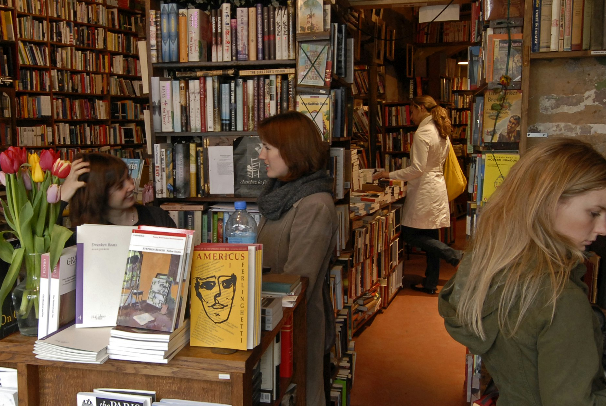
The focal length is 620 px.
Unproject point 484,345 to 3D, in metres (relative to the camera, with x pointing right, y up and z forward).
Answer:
(0.39, -0.31, 1.37)

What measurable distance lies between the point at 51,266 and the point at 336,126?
87.6 inches

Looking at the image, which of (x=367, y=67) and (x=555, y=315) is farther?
(x=367, y=67)

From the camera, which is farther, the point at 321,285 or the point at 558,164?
the point at 321,285

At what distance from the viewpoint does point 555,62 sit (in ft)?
10.2

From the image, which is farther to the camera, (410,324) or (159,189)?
(410,324)

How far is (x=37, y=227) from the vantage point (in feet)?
5.05

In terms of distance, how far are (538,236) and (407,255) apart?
5.94 metres

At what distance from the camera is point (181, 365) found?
53.8 inches

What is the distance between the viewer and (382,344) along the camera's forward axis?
4244mm

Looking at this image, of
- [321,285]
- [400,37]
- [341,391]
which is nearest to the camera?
[321,285]

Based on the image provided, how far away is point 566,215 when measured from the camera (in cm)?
139

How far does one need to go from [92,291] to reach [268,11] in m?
2.18

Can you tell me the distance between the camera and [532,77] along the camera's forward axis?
10.3 ft

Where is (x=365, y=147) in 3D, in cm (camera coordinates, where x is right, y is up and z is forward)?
(57, 51, 575)

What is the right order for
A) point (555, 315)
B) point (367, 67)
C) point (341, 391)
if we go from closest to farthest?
point (555, 315), point (341, 391), point (367, 67)

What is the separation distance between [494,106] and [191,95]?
5.18 feet

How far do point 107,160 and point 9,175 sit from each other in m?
1.00

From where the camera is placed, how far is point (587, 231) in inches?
55.8

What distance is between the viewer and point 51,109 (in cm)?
595

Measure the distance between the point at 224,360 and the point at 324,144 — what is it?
137cm

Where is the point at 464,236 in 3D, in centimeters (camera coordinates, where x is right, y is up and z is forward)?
(192, -41, 757)

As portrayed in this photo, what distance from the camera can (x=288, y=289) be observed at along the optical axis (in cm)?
184
